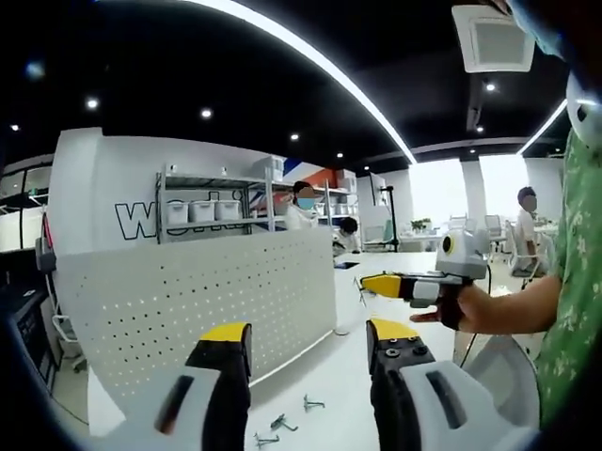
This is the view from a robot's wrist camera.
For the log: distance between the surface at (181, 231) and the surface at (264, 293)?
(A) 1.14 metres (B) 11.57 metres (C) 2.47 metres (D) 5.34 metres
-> C
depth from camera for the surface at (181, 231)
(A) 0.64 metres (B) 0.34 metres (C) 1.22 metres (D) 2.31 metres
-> D
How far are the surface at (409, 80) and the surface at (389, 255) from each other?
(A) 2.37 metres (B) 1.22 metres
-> A
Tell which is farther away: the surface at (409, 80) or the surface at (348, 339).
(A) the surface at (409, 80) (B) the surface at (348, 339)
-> A
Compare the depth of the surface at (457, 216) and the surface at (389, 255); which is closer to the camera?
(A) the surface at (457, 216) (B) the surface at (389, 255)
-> B
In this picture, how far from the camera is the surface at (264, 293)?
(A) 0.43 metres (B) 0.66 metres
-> A
